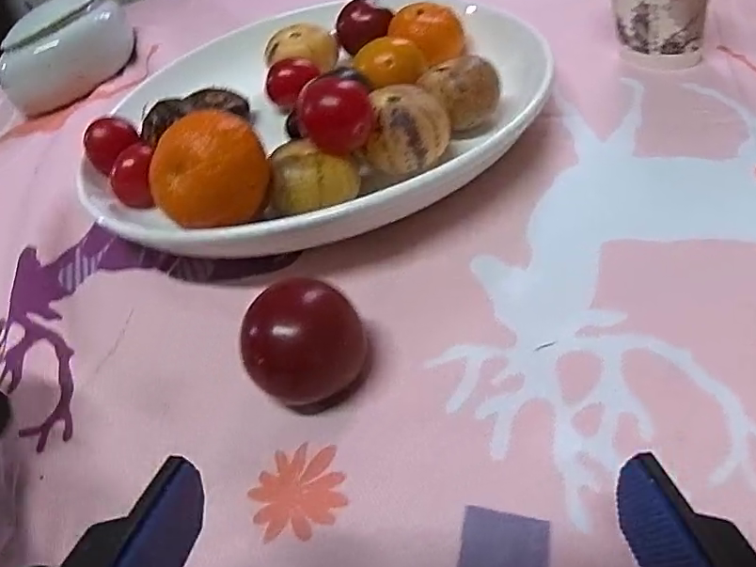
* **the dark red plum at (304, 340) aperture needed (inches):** 1.7
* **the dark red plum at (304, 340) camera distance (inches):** 6.6
